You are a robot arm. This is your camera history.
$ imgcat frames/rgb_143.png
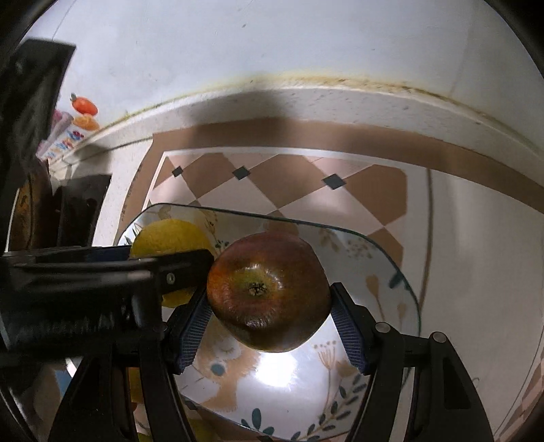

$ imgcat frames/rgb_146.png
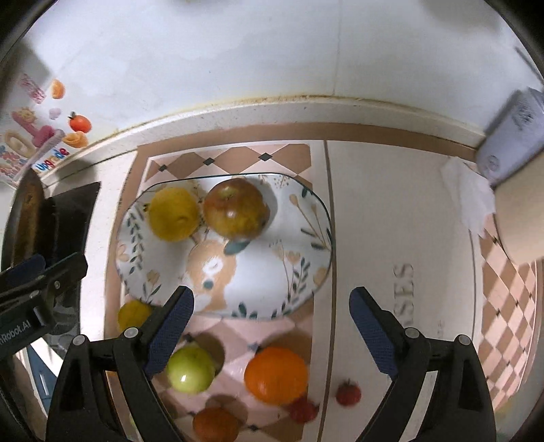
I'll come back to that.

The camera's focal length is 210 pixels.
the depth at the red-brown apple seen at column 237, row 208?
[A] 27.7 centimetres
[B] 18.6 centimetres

[B]

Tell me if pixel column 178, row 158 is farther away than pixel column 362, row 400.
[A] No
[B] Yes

[B]

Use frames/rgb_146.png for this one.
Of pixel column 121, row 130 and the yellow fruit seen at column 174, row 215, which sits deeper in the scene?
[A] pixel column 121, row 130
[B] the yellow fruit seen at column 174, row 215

[A]

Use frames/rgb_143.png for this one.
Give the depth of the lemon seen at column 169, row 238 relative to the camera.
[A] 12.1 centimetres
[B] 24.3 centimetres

[A]

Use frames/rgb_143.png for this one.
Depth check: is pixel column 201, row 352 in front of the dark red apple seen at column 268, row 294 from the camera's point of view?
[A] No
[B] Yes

[A]

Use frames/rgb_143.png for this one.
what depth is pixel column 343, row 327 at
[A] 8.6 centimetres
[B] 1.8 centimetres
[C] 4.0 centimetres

[A]

